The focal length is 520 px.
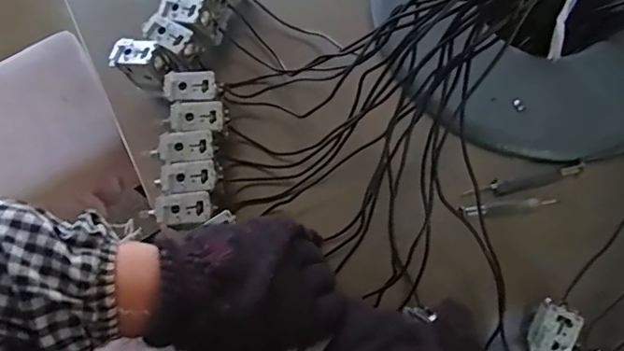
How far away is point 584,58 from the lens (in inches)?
18.16

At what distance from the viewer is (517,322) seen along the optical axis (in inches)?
16.25

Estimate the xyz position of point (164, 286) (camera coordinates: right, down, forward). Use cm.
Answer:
(-8.4, 6.3, 29.6)

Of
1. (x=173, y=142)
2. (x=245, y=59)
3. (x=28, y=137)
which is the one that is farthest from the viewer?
(x=28, y=137)

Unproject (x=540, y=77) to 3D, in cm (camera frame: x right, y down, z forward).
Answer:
(20.0, -8.6, 45.7)

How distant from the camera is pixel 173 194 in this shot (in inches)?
14.80

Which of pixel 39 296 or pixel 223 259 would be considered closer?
pixel 39 296

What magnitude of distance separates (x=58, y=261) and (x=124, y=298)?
0.041 m

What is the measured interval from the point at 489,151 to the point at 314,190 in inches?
6.16

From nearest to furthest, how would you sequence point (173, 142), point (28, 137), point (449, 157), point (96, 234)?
point (96, 234) → point (173, 142) → point (449, 157) → point (28, 137)

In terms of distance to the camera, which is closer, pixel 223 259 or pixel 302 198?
pixel 223 259

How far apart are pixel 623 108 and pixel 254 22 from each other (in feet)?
1.099

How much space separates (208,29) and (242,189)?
0.137m

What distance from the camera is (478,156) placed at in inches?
17.28

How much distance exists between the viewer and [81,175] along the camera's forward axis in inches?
28.28

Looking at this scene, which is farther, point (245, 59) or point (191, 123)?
point (245, 59)

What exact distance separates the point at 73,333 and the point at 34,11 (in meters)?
1.703

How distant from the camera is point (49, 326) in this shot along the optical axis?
0.918 ft

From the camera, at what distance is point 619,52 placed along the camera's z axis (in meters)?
0.461

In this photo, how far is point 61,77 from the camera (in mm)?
760

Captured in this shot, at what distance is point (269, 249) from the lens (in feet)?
1.044

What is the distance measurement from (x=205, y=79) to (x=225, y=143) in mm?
69

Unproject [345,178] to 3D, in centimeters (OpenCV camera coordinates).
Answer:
(3.0, 0.3, 46.9)
